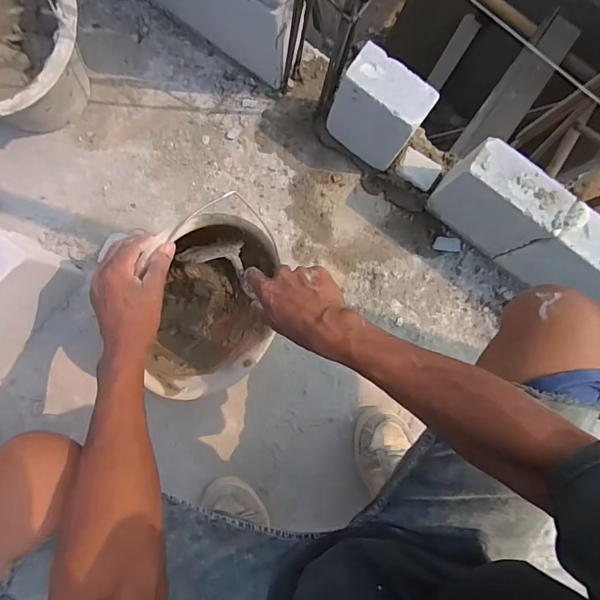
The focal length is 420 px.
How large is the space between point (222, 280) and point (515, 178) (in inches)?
18.91

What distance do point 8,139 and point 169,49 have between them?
33.9 cm

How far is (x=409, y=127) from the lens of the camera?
25.22 inches

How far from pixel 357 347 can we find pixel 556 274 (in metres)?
0.51

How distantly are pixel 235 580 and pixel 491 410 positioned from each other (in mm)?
301

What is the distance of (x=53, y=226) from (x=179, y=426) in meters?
0.41

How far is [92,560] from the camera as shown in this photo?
29.6 cm

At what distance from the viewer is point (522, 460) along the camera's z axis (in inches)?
12.23

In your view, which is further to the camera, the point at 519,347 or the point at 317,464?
the point at 317,464

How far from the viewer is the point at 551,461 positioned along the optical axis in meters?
0.29

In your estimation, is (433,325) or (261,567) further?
(433,325)

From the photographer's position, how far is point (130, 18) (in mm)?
780

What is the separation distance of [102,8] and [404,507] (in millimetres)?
966

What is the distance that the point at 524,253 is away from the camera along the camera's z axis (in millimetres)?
725

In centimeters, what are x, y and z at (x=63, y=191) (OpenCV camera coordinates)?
(-42.0, -19.3, 74.5)

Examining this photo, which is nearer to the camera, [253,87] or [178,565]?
[178,565]

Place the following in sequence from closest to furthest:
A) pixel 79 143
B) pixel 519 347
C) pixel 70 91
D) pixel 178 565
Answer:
pixel 178 565 < pixel 519 347 < pixel 70 91 < pixel 79 143

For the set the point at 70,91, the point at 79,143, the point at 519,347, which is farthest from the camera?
the point at 79,143

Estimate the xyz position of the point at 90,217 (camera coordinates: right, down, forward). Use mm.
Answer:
(-368, -144, 736)

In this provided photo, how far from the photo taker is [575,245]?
629 mm

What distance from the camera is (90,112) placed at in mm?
750

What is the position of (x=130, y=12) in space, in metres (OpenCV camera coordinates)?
(-0.315, -0.533, 0.781)

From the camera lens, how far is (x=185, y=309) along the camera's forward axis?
2.222 feet
